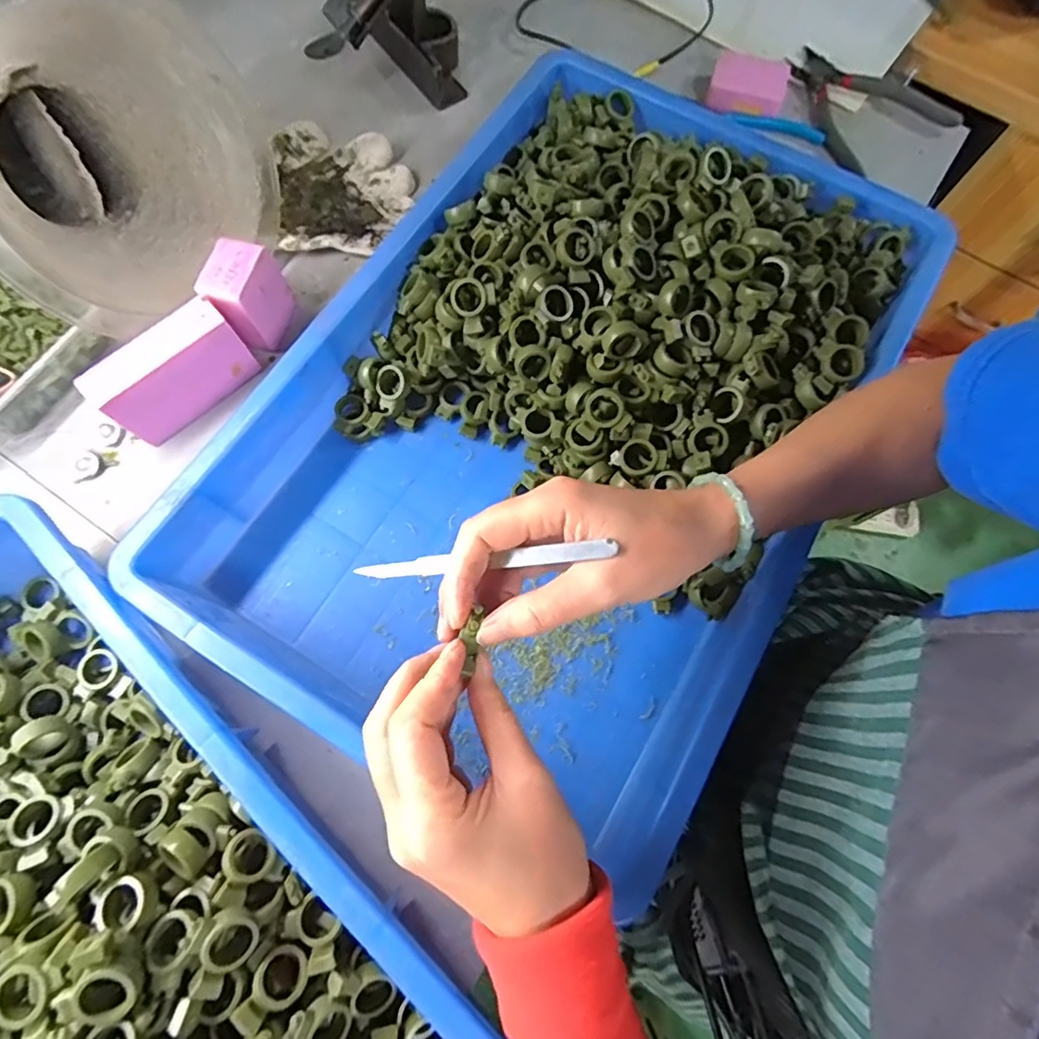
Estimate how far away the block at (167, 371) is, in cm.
43.6
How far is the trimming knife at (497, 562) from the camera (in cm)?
28.0
